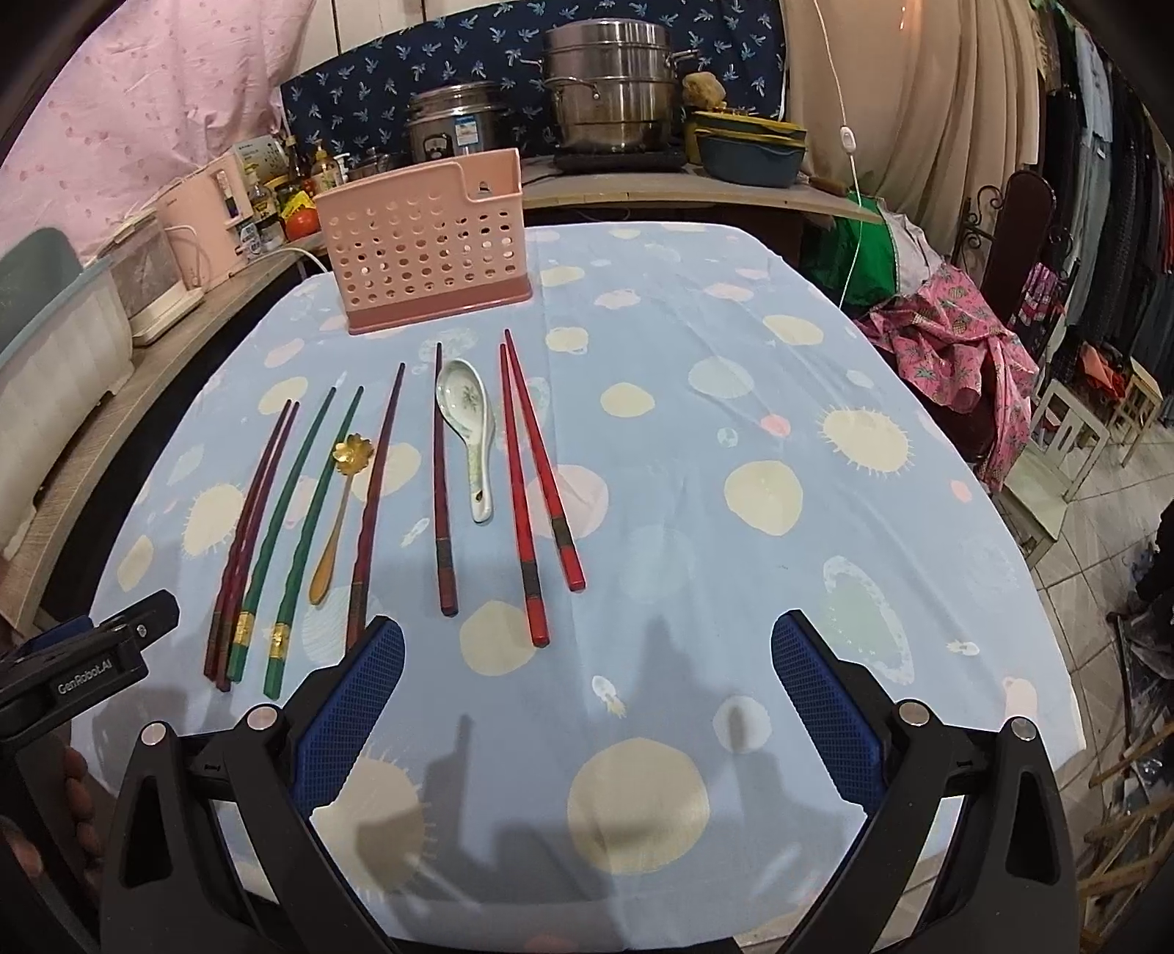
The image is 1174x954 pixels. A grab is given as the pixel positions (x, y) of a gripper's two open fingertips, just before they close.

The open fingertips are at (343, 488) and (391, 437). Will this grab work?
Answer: No

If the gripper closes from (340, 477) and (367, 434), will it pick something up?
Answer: Yes

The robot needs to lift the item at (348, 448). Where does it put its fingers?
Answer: [[326, 455], [381, 452]]

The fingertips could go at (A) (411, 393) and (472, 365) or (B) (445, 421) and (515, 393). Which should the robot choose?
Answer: B

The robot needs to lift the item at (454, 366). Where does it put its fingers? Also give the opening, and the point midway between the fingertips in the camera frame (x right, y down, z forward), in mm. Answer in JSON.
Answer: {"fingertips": [[437, 423], [514, 382]], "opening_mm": 59, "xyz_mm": [-73, -59, 283]}

